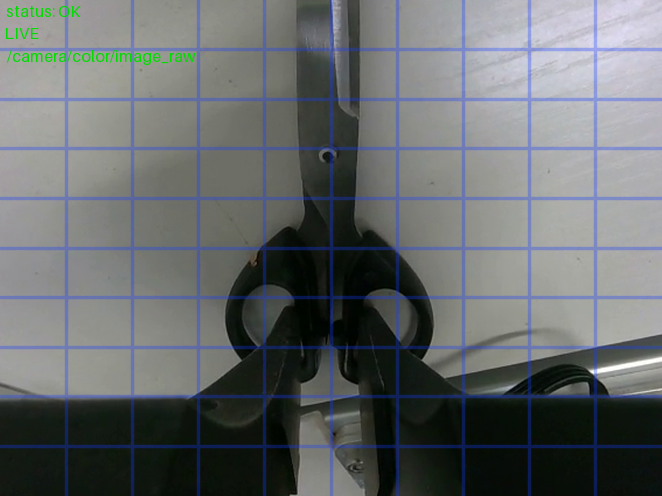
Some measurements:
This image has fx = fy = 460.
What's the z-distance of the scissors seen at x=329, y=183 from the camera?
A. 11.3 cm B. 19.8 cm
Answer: A. 11.3 cm
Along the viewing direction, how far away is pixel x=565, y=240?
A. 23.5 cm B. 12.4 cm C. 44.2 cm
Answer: B. 12.4 cm
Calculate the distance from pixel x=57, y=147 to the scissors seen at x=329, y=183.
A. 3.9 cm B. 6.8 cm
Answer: B. 6.8 cm
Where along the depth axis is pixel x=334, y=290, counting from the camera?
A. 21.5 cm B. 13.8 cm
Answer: B. 13.8 cm
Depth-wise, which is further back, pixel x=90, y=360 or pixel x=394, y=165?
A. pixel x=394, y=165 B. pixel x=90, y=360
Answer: B. pixel x=90, y=360
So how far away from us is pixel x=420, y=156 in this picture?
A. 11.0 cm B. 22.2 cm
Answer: A. 11.0 cm
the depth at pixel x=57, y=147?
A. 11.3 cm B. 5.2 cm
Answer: A. 11.3 cm
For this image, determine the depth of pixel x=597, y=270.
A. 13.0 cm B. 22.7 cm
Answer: A. 13.0 cm
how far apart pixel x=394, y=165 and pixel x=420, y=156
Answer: 0.7 cm
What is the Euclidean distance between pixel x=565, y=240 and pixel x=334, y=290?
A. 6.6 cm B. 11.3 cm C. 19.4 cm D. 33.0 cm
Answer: A. 6.6 cm
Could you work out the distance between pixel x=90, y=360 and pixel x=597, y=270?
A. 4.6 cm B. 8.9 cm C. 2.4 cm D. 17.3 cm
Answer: D. 17.3 cm
